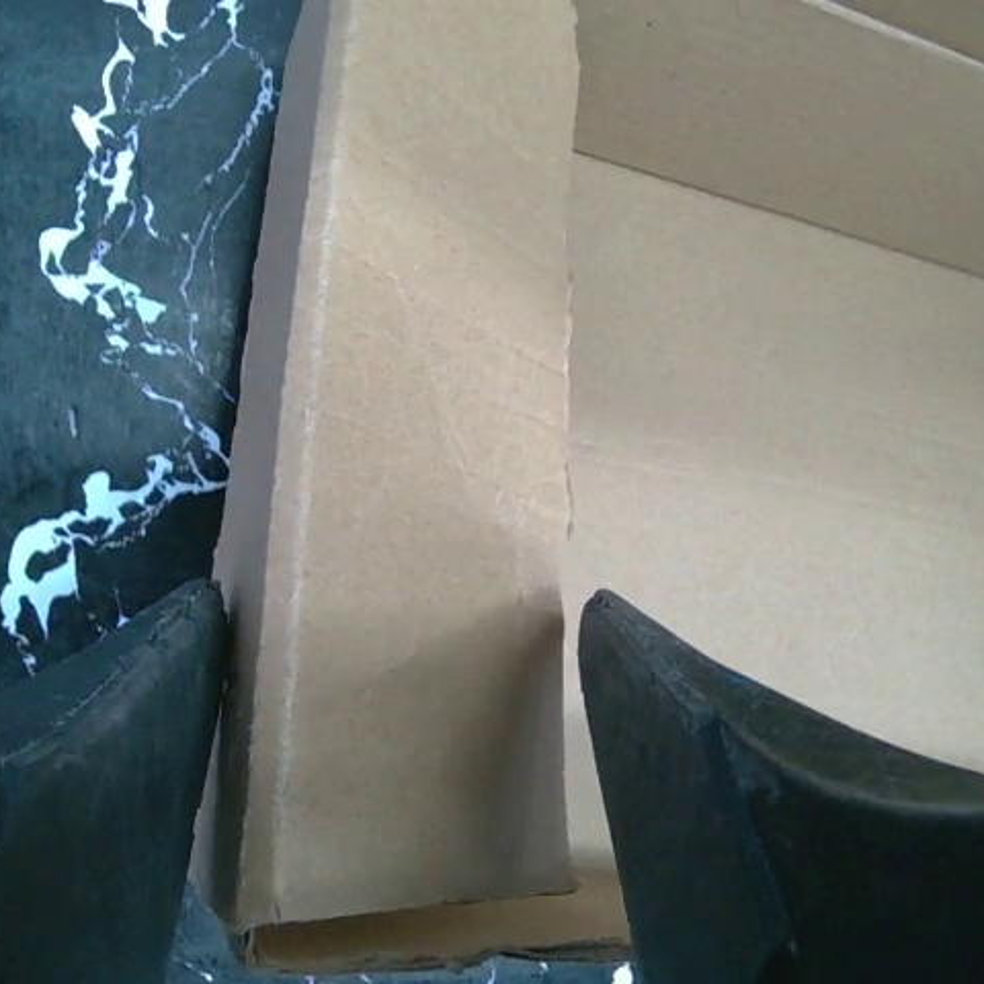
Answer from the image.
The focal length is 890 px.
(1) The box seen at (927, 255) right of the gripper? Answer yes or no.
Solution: Yes.
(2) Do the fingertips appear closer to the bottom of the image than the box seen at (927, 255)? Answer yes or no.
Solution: Yes.
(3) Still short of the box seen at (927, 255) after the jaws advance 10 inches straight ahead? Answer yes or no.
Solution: No.
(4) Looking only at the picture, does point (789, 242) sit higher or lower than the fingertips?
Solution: Higher.
